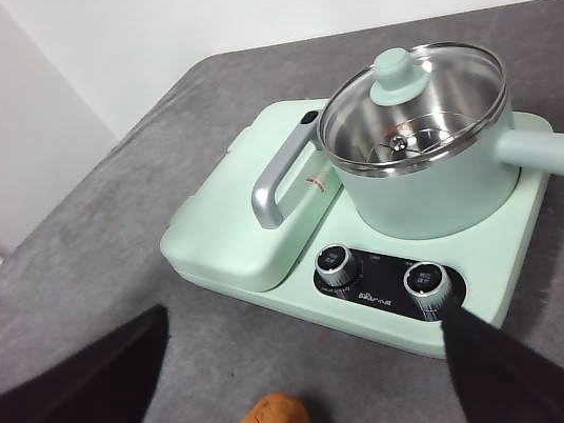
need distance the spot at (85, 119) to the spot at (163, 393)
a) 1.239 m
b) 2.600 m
a
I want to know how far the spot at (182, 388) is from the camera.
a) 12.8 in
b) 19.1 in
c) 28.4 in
b
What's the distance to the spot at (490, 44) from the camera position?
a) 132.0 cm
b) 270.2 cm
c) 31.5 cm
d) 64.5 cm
d
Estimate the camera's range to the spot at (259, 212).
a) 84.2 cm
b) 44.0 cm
b
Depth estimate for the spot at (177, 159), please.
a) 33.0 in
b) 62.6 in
a
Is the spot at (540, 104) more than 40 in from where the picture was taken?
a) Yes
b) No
b
